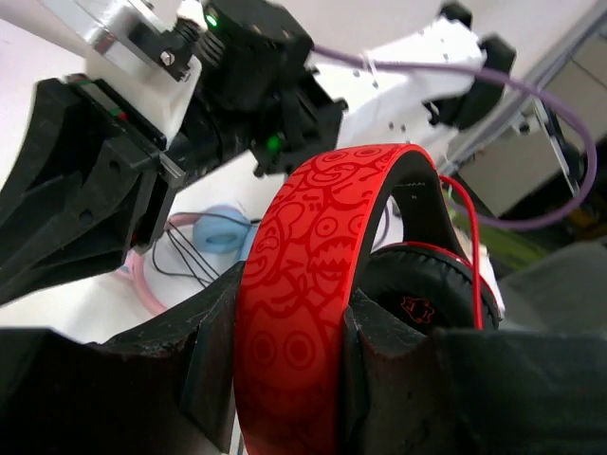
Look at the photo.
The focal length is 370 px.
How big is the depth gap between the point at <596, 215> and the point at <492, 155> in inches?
Depth difference is 26.5 in.

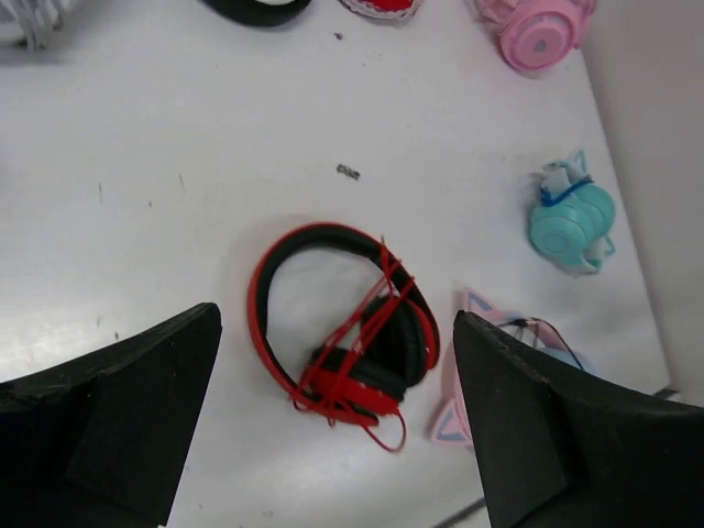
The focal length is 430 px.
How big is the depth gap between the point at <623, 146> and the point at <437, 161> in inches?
Depth difference is 8.3 in.

